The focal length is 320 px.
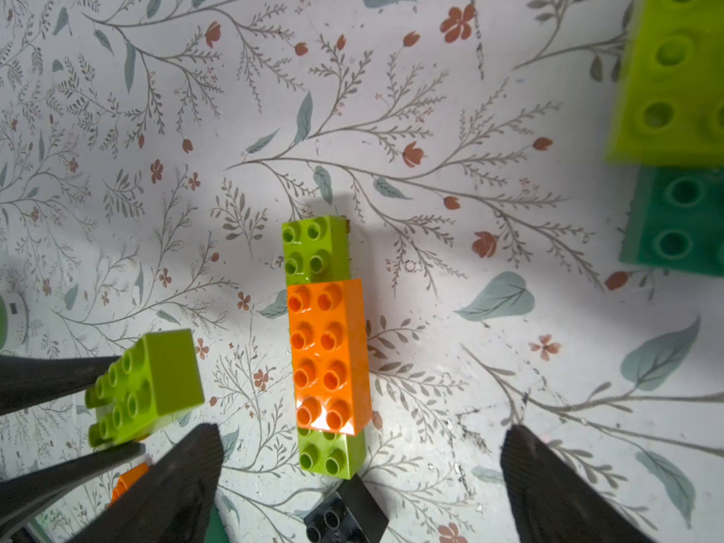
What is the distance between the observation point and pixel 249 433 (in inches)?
8.84

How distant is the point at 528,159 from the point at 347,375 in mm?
122

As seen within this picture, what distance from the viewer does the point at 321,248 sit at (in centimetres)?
16.9

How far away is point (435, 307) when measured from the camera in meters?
0.17

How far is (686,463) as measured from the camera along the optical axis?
0.12m

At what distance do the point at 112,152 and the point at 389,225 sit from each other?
269 mm

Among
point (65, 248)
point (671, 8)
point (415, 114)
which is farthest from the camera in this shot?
point (65, 248)

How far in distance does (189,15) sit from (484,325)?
0.938 ft

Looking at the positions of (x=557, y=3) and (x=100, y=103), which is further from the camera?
(x=100, y=103)

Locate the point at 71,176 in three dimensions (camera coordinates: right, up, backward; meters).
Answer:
(-0.284, 0.087, -0.312)

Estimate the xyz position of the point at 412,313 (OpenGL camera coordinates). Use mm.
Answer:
(27, -21, -170)

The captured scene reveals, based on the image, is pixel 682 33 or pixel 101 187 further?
pixel 101 187

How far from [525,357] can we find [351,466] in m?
0.10

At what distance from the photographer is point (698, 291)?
0.398 feet

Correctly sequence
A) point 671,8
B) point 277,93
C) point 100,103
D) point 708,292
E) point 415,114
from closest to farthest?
1. point 671,8
2. point 708,292
3. point 415,114
4. point 277,93
5. point 100,103

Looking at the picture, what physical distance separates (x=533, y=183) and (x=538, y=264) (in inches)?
1.32

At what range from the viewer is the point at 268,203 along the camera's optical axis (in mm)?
208

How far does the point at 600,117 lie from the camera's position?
132mm

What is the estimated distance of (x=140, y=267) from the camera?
26.9 cm

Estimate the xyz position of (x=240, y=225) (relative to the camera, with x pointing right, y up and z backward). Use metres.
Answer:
(-0.083, 0.030, -0.220)

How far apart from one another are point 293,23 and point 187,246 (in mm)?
161

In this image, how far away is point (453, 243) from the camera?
0.524 ft

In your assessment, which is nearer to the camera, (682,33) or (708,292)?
(682,33)
